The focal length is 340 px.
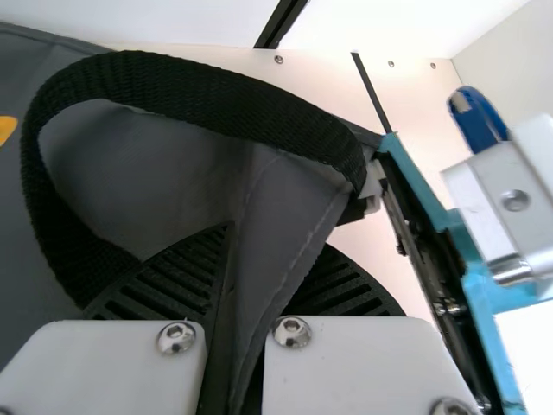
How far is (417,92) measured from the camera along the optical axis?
2.090ft

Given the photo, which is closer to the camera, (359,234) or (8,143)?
(8,143)

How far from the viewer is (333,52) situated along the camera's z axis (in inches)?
21.92

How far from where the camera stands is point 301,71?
510mm

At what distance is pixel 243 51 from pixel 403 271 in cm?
38.4

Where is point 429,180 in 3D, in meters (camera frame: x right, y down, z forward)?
(0.259, -0.037, 0.570)

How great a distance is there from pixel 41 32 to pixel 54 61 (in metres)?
0.04

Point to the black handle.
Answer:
(225, 104)

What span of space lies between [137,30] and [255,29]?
150mm

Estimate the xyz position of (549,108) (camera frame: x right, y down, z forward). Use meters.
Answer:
(0.497, -0.171, 0.609)

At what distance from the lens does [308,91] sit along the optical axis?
502 millimetres

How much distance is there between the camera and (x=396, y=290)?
460 mm

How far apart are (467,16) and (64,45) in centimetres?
63.6

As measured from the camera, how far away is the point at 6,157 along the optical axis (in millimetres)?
287

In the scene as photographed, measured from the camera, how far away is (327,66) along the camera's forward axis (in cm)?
54.0

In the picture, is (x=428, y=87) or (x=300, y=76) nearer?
(x=300, y=76)

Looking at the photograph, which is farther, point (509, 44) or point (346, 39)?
point (509, 44)

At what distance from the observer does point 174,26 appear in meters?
0.40
